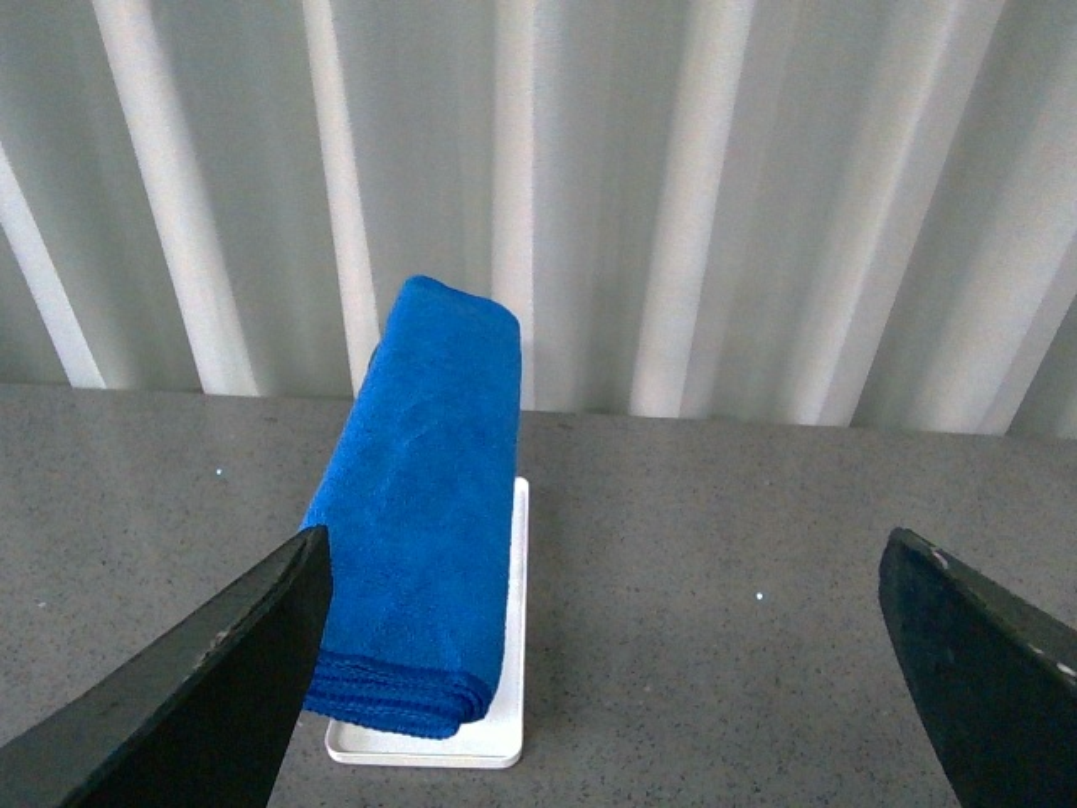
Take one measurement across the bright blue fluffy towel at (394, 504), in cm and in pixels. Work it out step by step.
Real size ≈ 9.7 cm
Edges: (313, 499), (510, 513)
Size in the image = √((510 - 313)² + (513 - 499)²) = 197 px
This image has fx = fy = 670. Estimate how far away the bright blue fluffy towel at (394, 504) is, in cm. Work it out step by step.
Depth = focal length · real size / size in the image = 670 · 9.7 / 197 = 33.0 cm
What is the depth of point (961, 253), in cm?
61.2
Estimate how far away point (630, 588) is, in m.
0.48
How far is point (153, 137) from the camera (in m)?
0.53
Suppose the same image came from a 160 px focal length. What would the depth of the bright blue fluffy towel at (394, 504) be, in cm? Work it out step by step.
Depth = focal length · real size / size in the image = 160 · 9.7 / 197 = 7.9 cm
